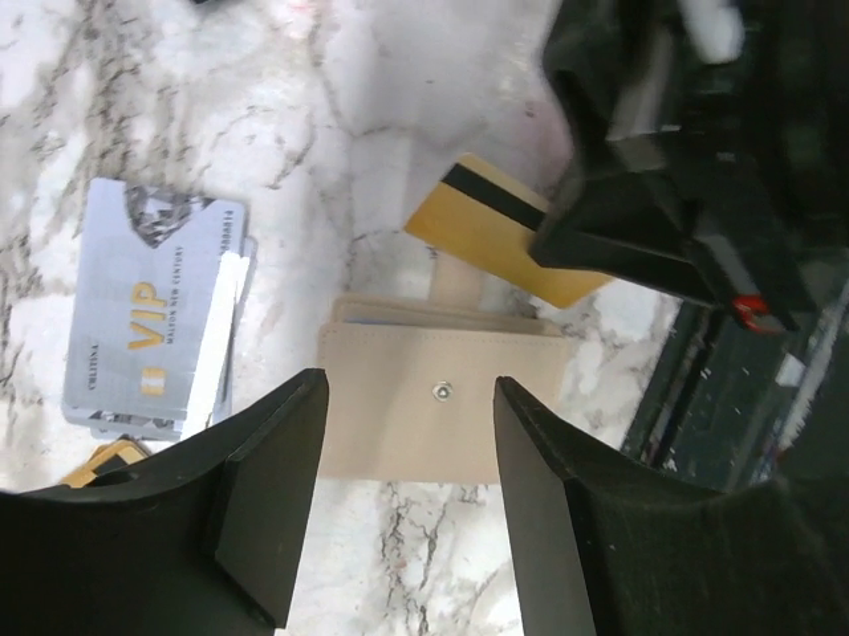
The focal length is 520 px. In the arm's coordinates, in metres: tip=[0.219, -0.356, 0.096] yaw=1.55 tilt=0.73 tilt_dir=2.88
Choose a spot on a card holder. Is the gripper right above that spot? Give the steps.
Card holder: pixel (411, 387)
Going straight down, the gripper lands at: (381, 347)
Error right in the image ≈ 0.011 m
Error up in the image ≈ -0.017 m
Image right, in the arm's axes = (cos(yaw), sin(yaw)) = (cos(1.55), sin(1.55)) = (0.021, 1.000)
Image up, in the arm's axes = (-sin(yaw), cos(yaw)) = (-1.000, 0.021)
Move = error right × image right + error up × image up = 0.011 × (0.021, 1.000) + (-0.017) × (-1.000, 0.021) = (0.017, 0.011) m
Goal = tip + move = (0.219, -0.356) + (0.017, 0.011) = (0.236, -0.345) m
Length of the move = √(0.017² + 0.011²) = 0.02025 m
Lined up (within 0.02 m)? 0.02025 ≥ 0.02, so no
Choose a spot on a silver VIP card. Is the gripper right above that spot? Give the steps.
Silver VIP card: pixel (154, 244)
Going straight down, the gripper lands at: (381, 347)
Error right in the image ≈ -0.084 m
Error up in the image ≈ 0.042 m
Image right, in the arm's axes = (cos(yaw), sin(yaw)) = (cos(1.55), sin(1.55)) = (0.021, 1.000)
Image up, in the arm's axes = (-sin(yaw), cos(yaw)) = (-1.000, 0.021)
Move = error right × image right + error up × image up = -0.084 × (0.021, 1.000) + 0.042 × (-1.000, 0.021) = (-0.044, -0.083) m
Goal = tip + move = (0.219, -0.356) + (-0.044, -0.083) = (0.175, -0.439) m
Length of the move = √((-0.044)² + (-0.083)²) = 0.094 m
Lined up (within 0.02 m)? 0.094 ≥ 0.02, so no
